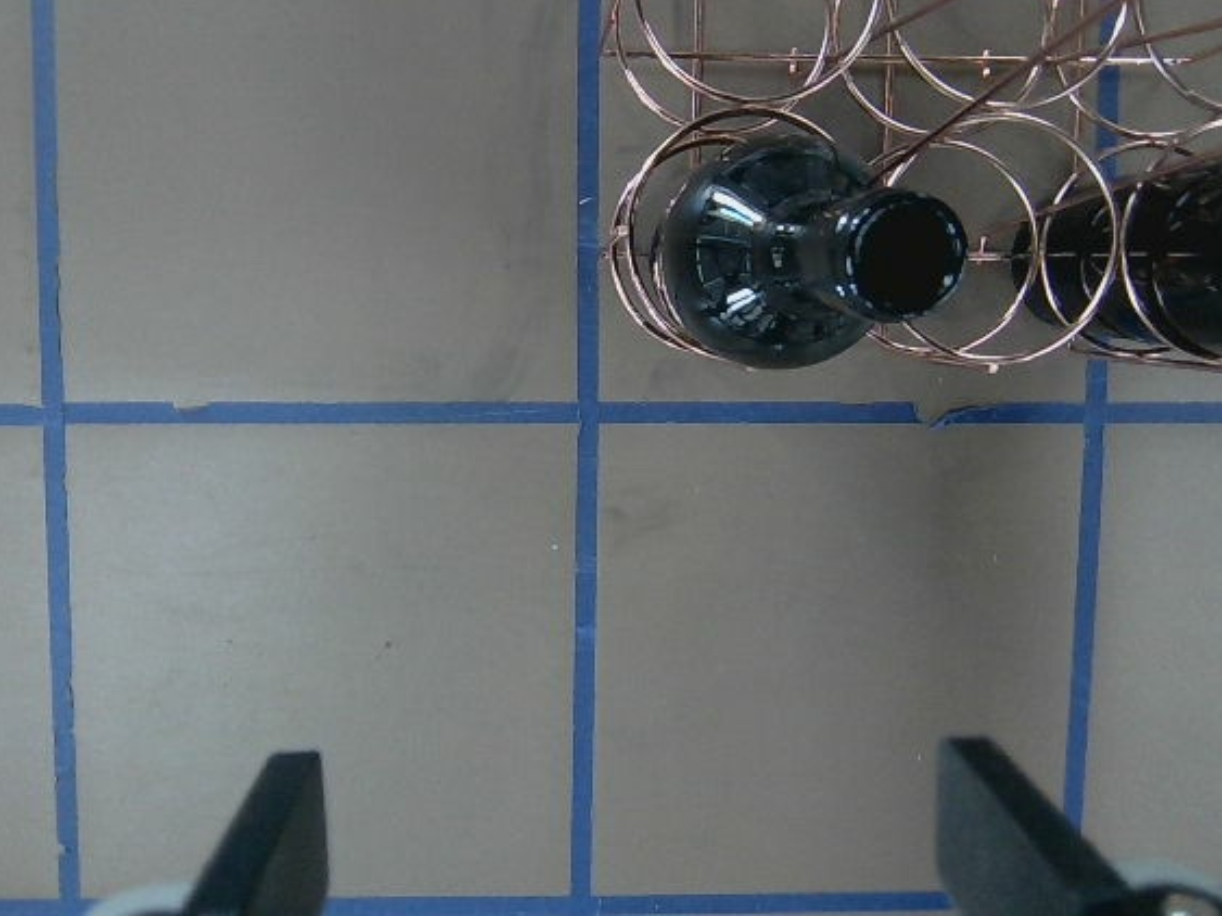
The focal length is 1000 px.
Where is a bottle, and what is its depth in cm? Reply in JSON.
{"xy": [784, 248], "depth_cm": 26.7}
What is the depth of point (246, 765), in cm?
47.6
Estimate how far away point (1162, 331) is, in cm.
34.5
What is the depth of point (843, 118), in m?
0.46
